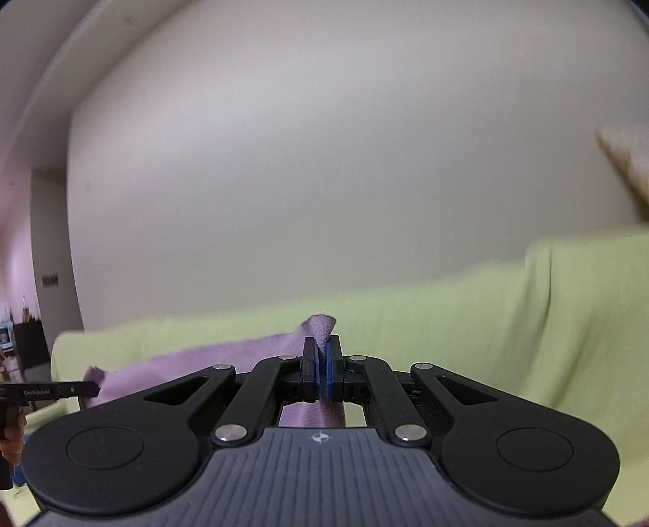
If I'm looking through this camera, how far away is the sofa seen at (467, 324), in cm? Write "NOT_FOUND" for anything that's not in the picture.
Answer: 39.8cm
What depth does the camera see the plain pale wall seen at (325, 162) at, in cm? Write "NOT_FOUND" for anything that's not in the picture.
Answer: 74.1cm
